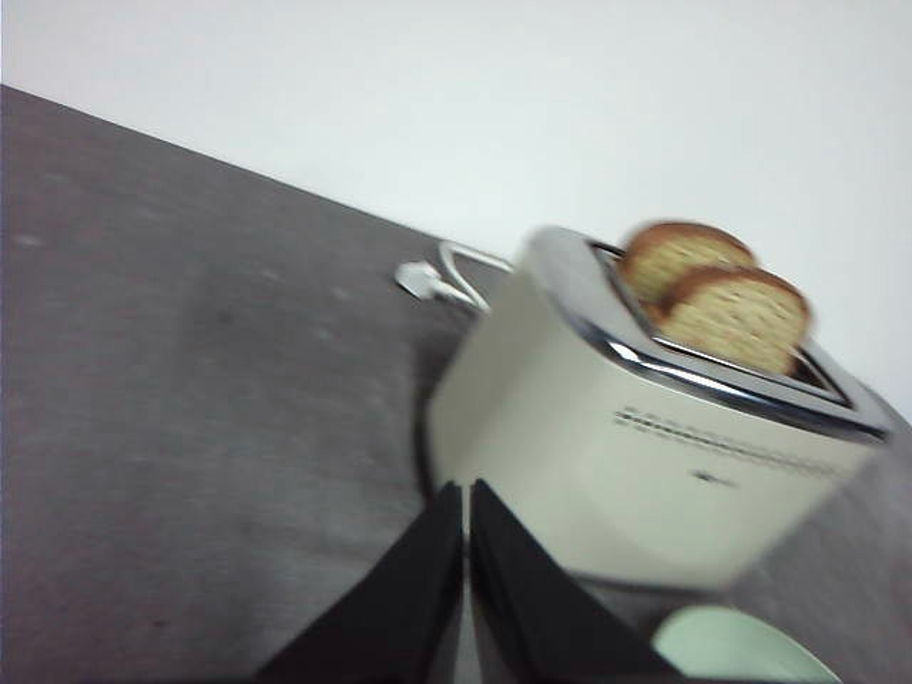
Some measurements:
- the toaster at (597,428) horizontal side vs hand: right
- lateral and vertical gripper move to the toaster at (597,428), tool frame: right: 6.8 centimetres / down: 9.0 centimetres
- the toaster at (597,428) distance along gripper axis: 19.8 centimetres
